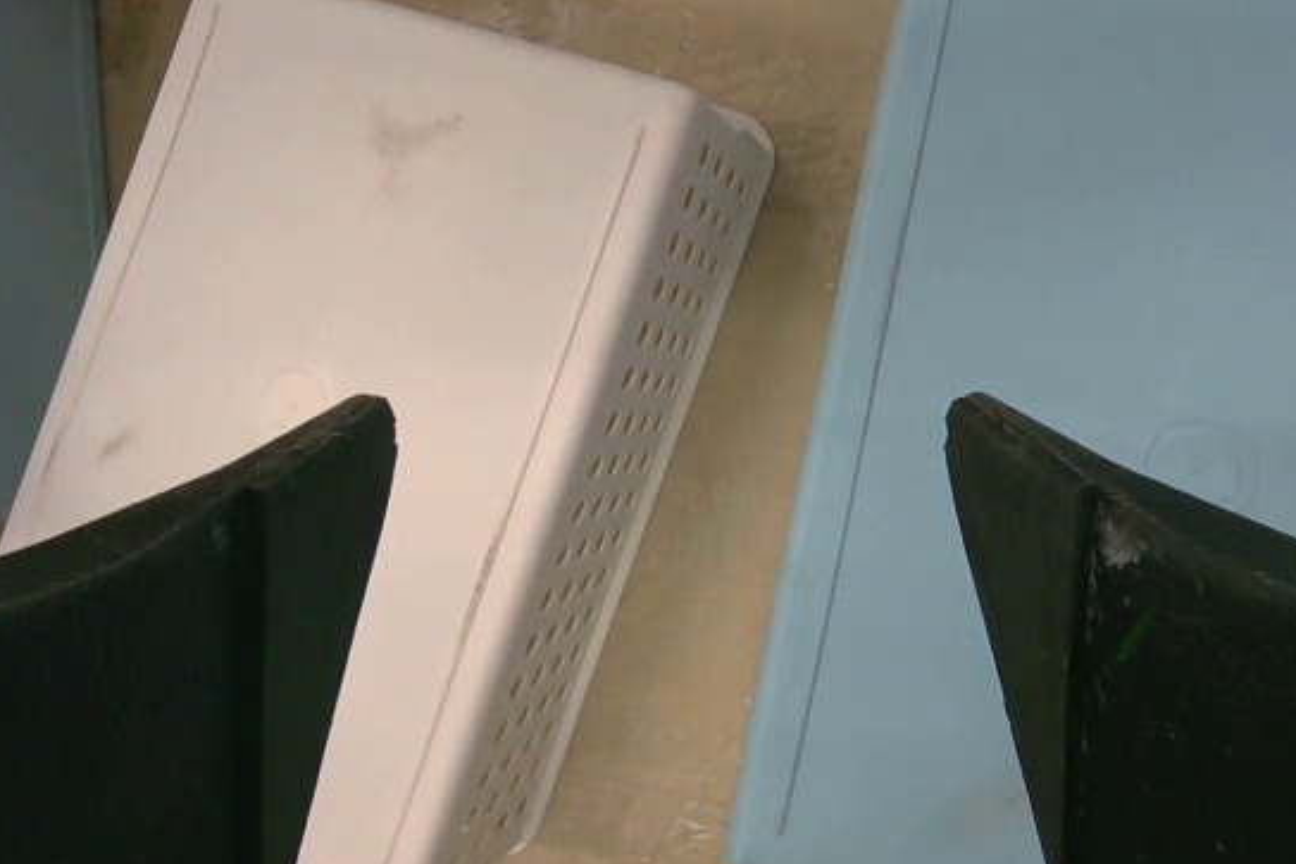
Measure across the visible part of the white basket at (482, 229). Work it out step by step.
Physical span ≈ 21.0 cm
Opposite edges: (76, 332), (640, 531)
Span in the image = √((640 − 76)² + (531 − 332)²) = 598 px
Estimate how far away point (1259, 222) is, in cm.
23.0
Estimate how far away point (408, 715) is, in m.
0.274
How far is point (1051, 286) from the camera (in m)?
0.241
